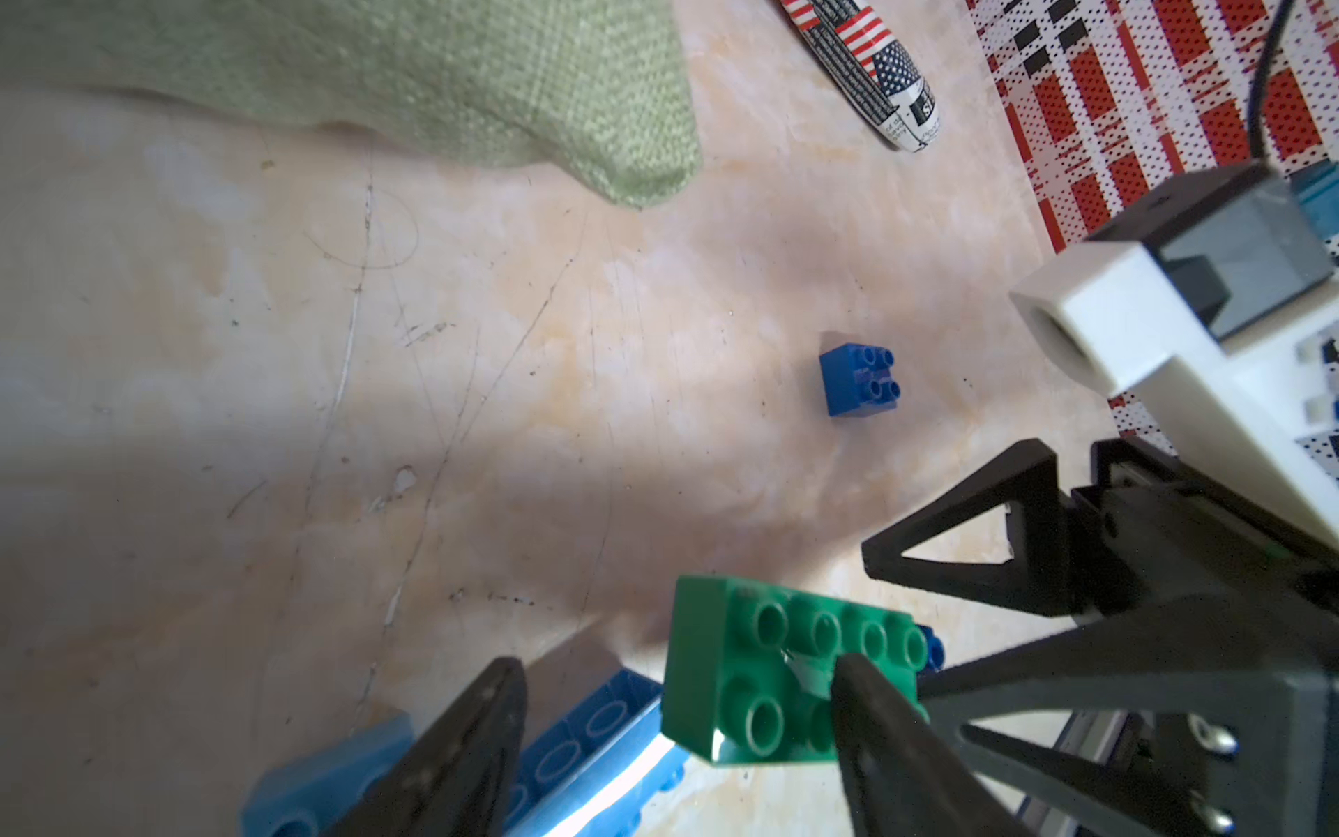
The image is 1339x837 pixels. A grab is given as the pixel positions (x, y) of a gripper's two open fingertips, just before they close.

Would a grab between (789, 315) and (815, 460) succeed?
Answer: No

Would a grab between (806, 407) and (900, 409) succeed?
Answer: Yes

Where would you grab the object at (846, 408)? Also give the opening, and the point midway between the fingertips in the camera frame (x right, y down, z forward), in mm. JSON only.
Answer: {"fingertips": [[842, 332], [862, 439]], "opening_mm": 55, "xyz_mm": [93, -14, 249]}

